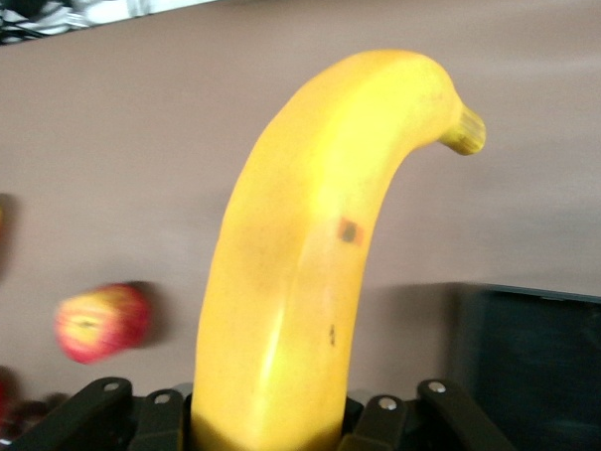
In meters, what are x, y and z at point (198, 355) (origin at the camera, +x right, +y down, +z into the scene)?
(-0.029, 0.037, 0.109)

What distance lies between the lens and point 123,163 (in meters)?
0.401

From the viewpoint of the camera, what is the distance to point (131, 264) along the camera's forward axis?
39.5 centimetres

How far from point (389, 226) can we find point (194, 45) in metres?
0.269

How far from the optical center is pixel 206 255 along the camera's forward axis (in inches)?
15.09

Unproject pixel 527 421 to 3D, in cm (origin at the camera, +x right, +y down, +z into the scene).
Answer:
(19.8, 17.1, 33.0)

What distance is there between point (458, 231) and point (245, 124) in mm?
225

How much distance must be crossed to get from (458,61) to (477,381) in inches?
11.36

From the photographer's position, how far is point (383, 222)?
0.357 m

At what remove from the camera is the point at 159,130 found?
1.299ft

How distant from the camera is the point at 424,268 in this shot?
0.349m

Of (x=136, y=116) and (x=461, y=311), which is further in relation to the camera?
(x=136, y=116)

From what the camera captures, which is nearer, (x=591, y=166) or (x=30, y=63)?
(x=591, y=166)

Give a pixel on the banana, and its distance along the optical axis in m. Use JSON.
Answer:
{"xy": [314, 259], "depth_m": 0.096}

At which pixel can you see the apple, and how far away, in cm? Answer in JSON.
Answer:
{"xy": [100, 321], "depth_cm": 33.3}

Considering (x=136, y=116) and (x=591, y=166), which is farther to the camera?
(x=136, y=116)

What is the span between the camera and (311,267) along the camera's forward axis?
0.096 meters

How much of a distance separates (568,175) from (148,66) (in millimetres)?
415

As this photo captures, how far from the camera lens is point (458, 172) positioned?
0.347m
